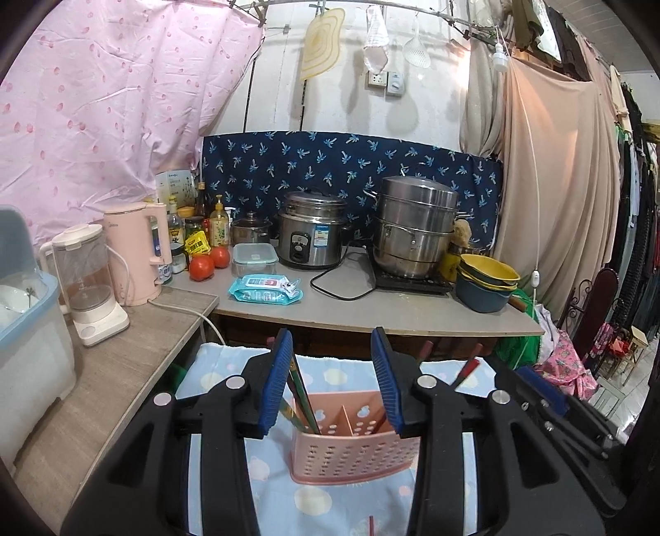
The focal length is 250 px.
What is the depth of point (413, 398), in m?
0.071
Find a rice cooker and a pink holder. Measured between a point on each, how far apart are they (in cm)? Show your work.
Rice cooker: pixel (312, 218), depth ≈ 84.7 cm
Pink holder: pixel (347, 453), depth ≈ 22.8 cm
Offset in the image plane ≈ 38.1 cm
Depth offset = 84.7 - 22.8 = 61.9 cm
Total distance = √(offset in the image plane² + depth offset²) = √(38.1² + 61.9²) = 72.7 cm
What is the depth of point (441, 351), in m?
0.810
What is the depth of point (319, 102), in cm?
103.2
